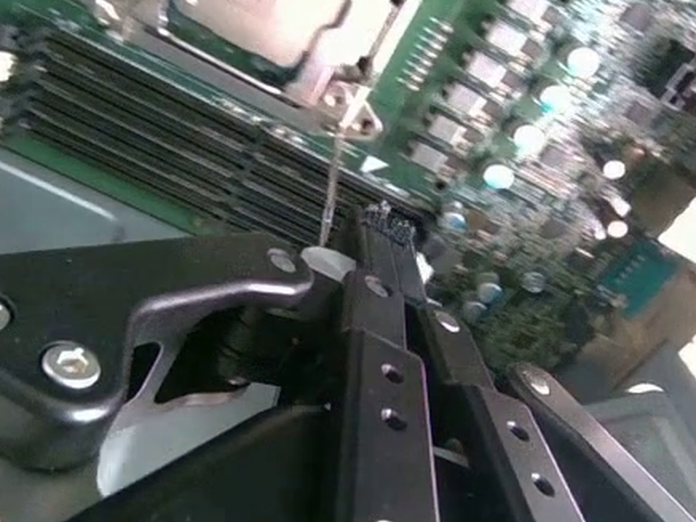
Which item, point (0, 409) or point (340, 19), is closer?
point (0, 409)

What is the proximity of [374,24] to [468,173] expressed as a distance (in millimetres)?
58

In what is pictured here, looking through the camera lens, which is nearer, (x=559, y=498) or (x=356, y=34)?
(x=559, y=498)

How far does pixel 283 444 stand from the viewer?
80mm

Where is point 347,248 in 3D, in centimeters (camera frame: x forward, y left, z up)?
(15.0, 0.0, 0.3)

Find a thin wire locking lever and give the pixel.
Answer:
[331, 179]

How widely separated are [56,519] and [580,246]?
0.20 metres

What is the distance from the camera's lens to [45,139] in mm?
205

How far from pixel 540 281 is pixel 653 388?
5.2 centimetres

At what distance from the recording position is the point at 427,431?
84 mm

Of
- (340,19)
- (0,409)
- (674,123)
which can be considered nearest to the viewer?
(0,409)

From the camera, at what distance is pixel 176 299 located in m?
0.09

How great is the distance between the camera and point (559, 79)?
0.20 metres

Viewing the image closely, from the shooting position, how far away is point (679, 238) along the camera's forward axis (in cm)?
19.2

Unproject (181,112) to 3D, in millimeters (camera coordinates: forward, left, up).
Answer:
(200, 53, 47)

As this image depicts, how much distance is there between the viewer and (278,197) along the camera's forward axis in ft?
0.71

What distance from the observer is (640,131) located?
205 mm

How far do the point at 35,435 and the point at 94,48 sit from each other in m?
0.16
